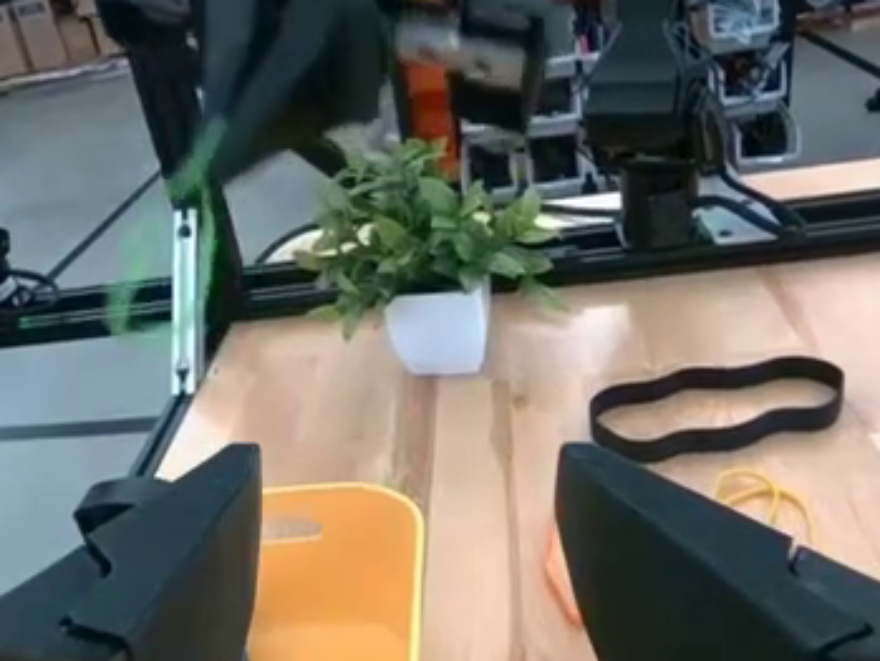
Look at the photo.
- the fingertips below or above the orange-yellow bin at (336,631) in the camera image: Above.
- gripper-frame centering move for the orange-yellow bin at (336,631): Left 1 cm; down 21 cm.
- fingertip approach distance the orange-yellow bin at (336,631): 22 cm.
